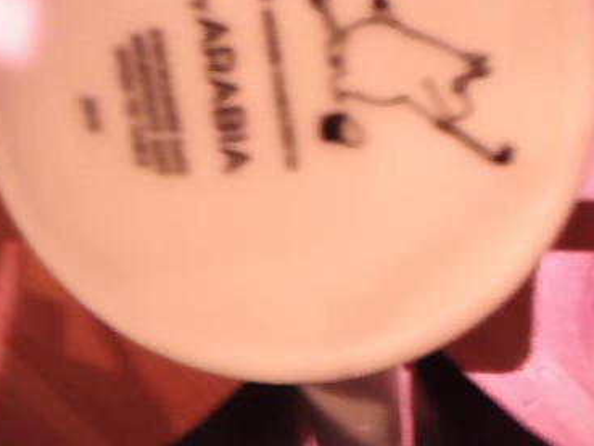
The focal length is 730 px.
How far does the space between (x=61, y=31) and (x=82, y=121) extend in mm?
10

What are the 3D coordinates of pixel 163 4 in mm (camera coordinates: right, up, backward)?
(-15, 24, -82)

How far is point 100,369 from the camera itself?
0.584ft

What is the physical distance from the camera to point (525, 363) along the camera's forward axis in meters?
0.17

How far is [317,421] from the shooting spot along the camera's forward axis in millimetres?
115

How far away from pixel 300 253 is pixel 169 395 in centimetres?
10.3

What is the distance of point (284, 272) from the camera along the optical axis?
8.6 cm

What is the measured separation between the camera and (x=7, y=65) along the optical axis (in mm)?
83

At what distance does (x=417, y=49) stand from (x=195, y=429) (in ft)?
0.18

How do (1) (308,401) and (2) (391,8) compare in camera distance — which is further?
(1) (308,401)

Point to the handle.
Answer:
[353, 419]

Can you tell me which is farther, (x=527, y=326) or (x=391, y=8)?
(x=527, y=326)

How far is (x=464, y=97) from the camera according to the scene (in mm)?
79

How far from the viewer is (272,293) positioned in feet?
0.28

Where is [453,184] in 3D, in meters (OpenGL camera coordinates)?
(0.018, 0.004, -0.081)

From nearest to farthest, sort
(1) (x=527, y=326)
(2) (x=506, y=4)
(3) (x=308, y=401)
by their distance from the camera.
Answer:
(2) (x=506, y=4) → (3) (x=308, y=401) → (1) (x=527, y=326)

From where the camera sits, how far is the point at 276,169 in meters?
0.08
